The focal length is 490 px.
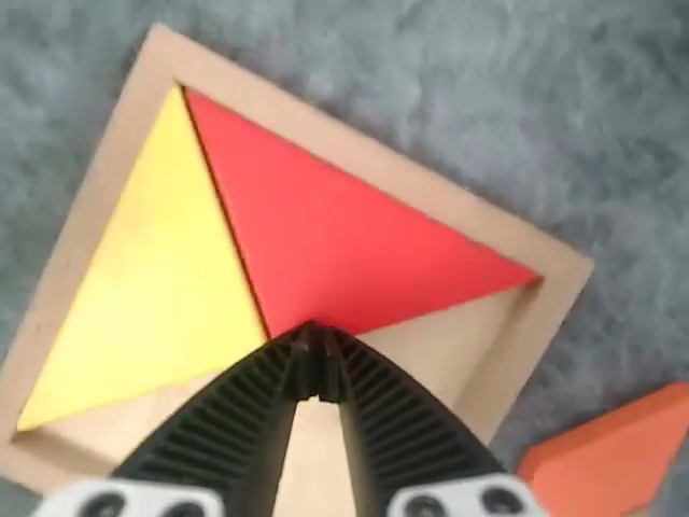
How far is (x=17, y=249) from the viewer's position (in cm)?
13.2

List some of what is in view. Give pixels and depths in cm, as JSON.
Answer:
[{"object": "square wooden tray", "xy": [538, 324], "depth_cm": 12.7}, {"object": "yellow triangle", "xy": [152, 280], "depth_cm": 12.4}, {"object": "red triangle", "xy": [324, 238], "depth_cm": 12.3}]

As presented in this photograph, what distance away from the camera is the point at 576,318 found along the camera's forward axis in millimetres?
136

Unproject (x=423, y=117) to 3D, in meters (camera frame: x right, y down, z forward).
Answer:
(0.022, -0.035, 0.127)

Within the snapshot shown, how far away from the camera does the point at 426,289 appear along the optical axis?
0.413ft

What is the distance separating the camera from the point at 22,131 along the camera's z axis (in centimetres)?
12.7

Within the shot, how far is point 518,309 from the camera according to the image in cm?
12.9

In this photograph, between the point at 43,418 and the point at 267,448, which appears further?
the point at 43,418

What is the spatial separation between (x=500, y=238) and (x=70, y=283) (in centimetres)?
10.9

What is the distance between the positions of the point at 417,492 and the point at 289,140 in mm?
81

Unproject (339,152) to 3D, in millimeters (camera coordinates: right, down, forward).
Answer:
(0, -25, 120)

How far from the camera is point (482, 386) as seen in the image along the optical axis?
0.13 metres

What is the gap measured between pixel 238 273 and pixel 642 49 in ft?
0.39

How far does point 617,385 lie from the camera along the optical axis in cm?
13.9

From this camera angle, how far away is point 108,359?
0.13 metres

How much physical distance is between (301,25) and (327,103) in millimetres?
20

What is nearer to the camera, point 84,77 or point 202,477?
point 202,477
